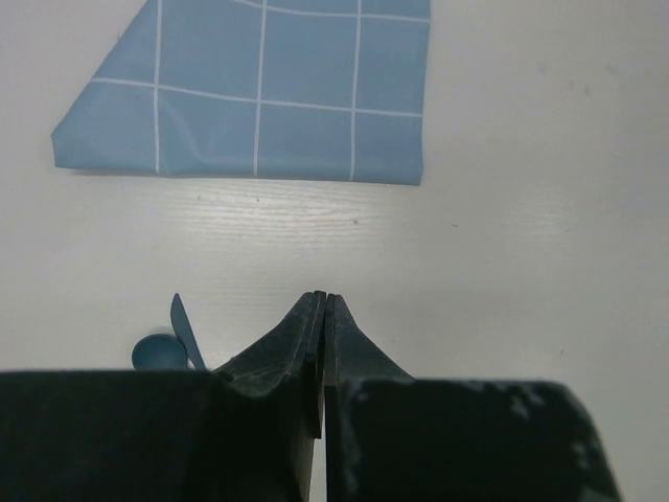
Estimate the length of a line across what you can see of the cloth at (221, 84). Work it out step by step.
Real span ≈ 27.8 cm
Edges: (91, 80), (423, 92)
Span in pixels = √((423 - 91)² + (92 - 80)²) = 332 px
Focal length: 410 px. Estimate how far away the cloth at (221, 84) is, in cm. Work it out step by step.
Depth = focal length · real span / span in pixels = 410 · 27.8 / 332 = 34.3 cm
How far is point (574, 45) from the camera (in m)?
0.378
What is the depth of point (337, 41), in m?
0.364
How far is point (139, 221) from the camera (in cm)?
35.9
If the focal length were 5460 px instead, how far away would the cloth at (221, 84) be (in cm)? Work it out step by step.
Depth = focal length · real span / span in pixels = 5460 · 27.8 / 332 = 457.2 cm
